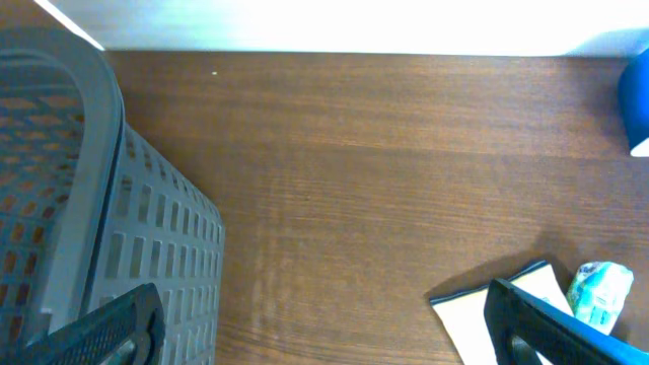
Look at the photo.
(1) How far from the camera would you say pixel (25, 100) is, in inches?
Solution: 11.0
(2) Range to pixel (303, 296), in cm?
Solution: 40.6
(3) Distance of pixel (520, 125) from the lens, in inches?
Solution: 17.2
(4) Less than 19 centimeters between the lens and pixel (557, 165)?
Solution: No
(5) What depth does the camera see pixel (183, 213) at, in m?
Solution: 0.297
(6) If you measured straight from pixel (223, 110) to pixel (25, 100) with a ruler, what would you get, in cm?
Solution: 23.9
